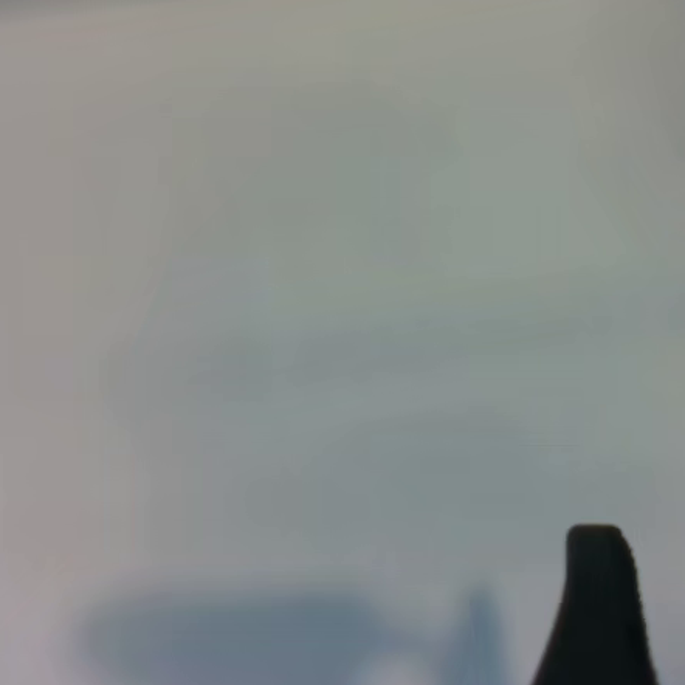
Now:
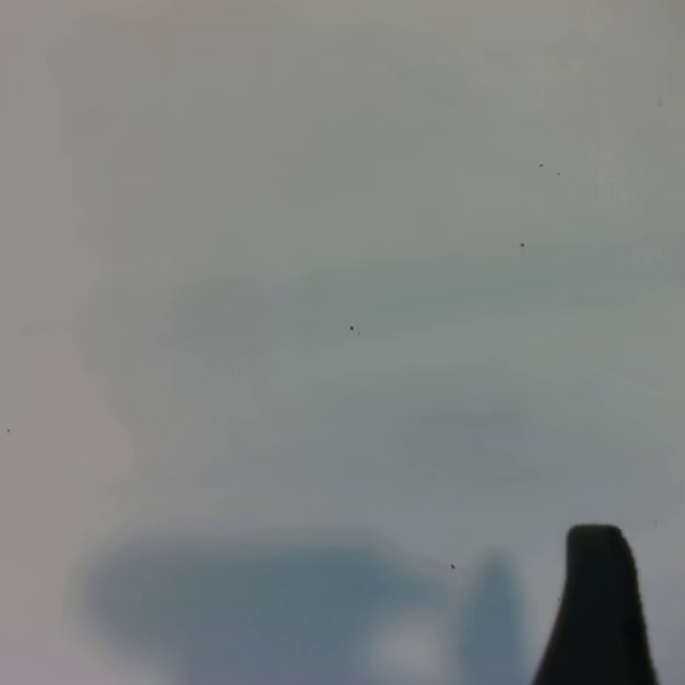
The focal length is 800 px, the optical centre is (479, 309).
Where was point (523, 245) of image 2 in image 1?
[526, 311]
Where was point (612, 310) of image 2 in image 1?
[611, 372]
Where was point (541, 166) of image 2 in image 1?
[543, 238]
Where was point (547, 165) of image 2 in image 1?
[548, 236]
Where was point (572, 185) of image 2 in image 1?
[572, 255]
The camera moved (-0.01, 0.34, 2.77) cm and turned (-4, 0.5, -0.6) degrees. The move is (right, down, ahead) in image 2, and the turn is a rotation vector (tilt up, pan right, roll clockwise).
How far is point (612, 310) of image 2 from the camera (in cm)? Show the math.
Same point in image 1: (611, 372)
Lens distortion: small
Without the rotation = (611, 372) rotated by (4, -0.5, 0.6) degrees = (603, 317)
Parallax in x = 603 - 612 = -9 px, too small to triangulate
Depth ≈ 35.2 cm
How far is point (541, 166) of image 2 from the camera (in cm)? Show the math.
Same point in image 1: (543, 238)
Lens distortion: small
Without the rotation = (543, 238) rotated by (4, -0.5, 0.6) degrees = (538, 182)
Parallax in y = 182 - 166 = 16 px
Pixels from centre = 182 - 309 = -127 px
Depth = (focal length × move down - pixels from centre × move ahead) / parallax = (800 × 0.34 - (-127) × 2.77) / 16 = (272 - (-351.79)) / 16 = 623.79 / 16 = 39.0 cm
